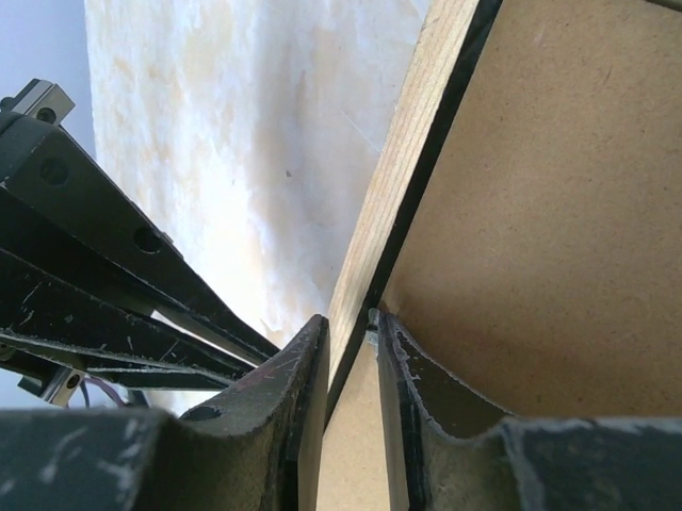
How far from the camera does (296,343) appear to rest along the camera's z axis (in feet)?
0.376

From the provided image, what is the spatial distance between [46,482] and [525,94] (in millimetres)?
105

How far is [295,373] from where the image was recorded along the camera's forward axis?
0.094m

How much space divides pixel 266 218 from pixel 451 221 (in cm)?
13.8

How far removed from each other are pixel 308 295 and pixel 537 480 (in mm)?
192

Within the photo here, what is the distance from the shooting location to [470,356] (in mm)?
126

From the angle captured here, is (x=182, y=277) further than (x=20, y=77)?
No

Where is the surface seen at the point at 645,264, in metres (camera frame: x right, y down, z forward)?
(0.060, 0.002, 0.087)

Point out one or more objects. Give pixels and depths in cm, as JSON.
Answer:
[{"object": "tan rail", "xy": [404, 160], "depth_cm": 12.5}]

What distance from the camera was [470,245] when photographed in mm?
120

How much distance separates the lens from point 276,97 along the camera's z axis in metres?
0.215

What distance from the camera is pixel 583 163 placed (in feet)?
0.304

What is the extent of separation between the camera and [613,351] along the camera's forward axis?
9.5 centimetres

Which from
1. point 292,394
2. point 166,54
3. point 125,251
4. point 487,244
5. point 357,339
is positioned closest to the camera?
point 292,394

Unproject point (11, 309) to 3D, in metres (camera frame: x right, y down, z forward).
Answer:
(-0.087, 0.014, 0.125)

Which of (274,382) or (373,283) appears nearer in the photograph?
(274,382)

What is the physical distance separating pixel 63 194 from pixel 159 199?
29.0 centimetres

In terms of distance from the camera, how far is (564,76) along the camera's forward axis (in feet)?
0.304
